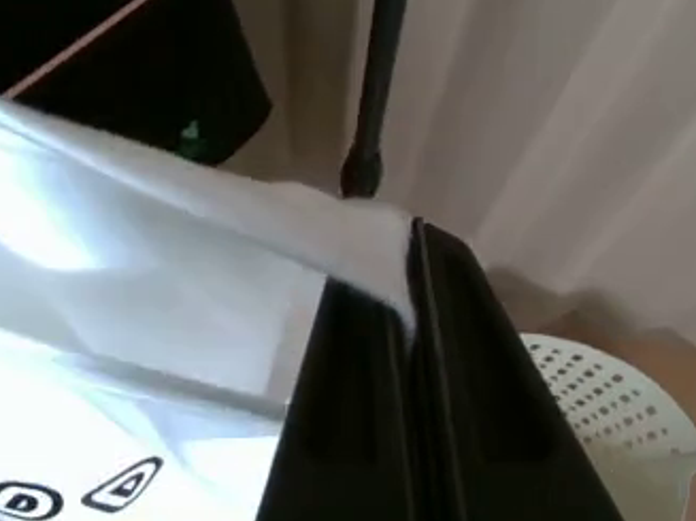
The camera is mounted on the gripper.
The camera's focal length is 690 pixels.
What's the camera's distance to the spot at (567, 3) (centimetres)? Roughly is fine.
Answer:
Close to 69 cm.
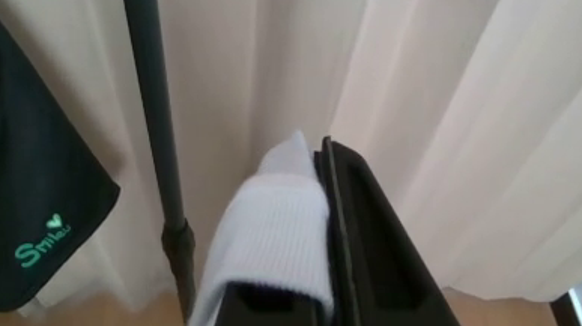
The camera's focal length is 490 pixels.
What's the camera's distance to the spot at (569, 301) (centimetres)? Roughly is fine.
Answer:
Close to 137 cm.
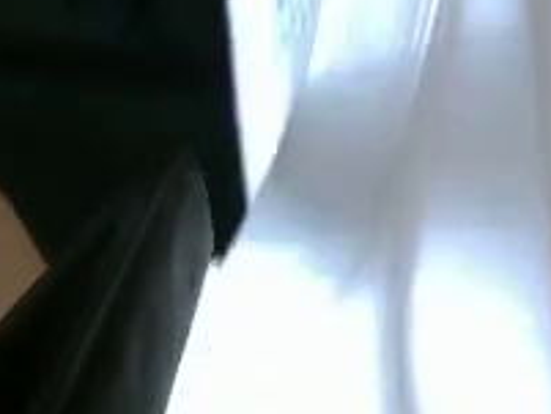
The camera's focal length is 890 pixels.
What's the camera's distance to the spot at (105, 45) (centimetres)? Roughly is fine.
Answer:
Close to 54 cm.
